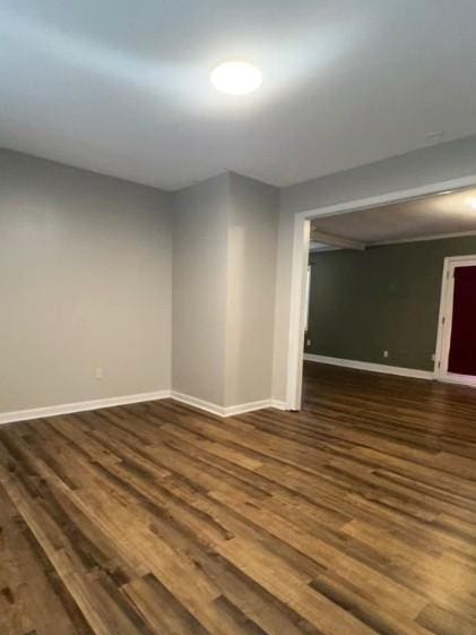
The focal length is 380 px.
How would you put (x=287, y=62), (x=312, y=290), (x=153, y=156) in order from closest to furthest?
1. (x=287, y=62)
2. (x=153, y=156)
3. (x=312, y=290)

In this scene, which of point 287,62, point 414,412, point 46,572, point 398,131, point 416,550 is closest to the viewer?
point 46,572

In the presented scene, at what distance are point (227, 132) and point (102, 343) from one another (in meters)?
2.50

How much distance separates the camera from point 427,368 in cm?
685

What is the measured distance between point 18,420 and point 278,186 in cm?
372

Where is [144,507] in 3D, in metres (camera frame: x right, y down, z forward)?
(-0.56, 1.14, 2.11)

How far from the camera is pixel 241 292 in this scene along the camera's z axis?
13.6 ft

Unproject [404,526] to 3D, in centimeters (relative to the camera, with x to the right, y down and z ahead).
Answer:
(94, 119, 205)

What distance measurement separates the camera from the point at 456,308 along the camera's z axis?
22.0ft

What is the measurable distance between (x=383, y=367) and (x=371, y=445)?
14.2ft

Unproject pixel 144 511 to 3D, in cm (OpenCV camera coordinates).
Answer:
(-55, 114, 207)

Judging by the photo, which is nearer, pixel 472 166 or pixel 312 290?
pixel 472 166

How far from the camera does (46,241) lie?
12.5 feet

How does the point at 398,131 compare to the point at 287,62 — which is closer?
the point at 287,62

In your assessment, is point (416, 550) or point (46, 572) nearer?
point (46, 572)

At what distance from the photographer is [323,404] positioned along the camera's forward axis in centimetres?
475

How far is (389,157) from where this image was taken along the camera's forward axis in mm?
3626

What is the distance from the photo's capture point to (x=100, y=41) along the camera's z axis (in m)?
2.16

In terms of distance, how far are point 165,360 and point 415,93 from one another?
358cm

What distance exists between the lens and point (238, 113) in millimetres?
2866

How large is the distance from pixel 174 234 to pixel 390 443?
3.36 m

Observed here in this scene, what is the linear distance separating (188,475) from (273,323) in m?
2.31

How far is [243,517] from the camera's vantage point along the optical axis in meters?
2.05
